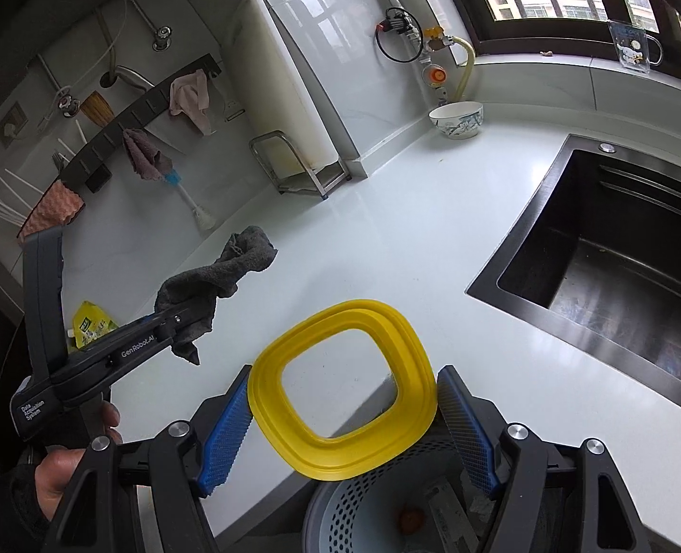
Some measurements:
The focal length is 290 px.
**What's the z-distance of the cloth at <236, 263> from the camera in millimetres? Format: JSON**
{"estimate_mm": 216}

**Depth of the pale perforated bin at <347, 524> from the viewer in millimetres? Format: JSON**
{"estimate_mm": 265}

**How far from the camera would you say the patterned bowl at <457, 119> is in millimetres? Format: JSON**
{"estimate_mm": 465}

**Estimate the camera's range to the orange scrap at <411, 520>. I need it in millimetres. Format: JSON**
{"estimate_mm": 354}

